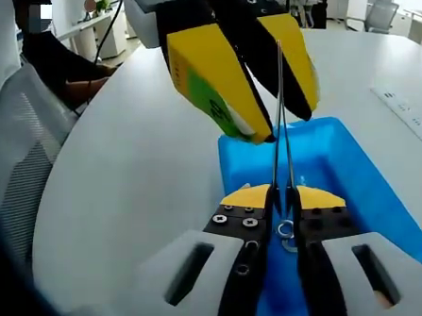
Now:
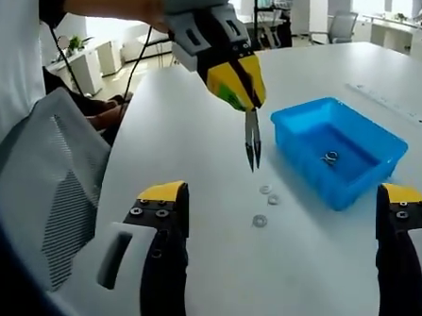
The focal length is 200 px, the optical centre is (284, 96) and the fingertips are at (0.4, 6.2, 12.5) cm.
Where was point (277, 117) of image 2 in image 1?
[223, 144]
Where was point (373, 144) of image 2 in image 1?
[375, 214]
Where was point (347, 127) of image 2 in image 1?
[346, 169]
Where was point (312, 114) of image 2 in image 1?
[300, 140]
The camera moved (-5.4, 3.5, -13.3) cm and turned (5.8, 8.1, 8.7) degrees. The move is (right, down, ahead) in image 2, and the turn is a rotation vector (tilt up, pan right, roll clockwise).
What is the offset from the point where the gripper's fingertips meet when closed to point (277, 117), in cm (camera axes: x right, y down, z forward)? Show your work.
Match in image 1: (223, 144)
Lens distortion: small
Without the rotation = (223, 144) rotated by (-5.8, -8.1, -8.7) degrees = (198, 181)
Parallax in x = 198 − 277 = -79 px
Pixels from centre = 198 − 284 = -86 px
Depth = (focal length × move right − pixels from centre × move ahead) ÷ parallax = (200 × (-5.4) − (-86) × (-13.3)) ÷ (-79) = (-1080 − 1143.8) ÷ (-79) = -2223.8 ÷ (-79) = 28.1 cm
Right of the camera = (x − centre x) × depth ÷ focal length = (277 − 284) × 28.1 ÷ 200 = -1.0 cm
Down from the camera = (y − centre y) × depth ÷ focal length = (117 − 96) × 28.1 ÷ 200 = 3.0 cm
From the fingertips = (right, down, depth) − fingertips = (-1.0, 3.0, 28.1) − (0.4, 6.2, 12.5) = (-1.4, -3.2, 15.6) cm
Between the fingers? no
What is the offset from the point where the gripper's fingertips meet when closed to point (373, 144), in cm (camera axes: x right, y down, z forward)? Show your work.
Match in image 1: (375, 214)
Lens distortion: too large to triangulate
Depth ≈ 26.8 cm
Right of the camera ≈ 13.1 cm
Down from the camera ≈ 7.1 cm
From the fingertips = (right, down, depth) − fingertips = (13.1, 7.1, 26.8) − (0.4, 6.2, 12.5) = (12.7, 0.9, 14.3) cm
Between the fingers? no
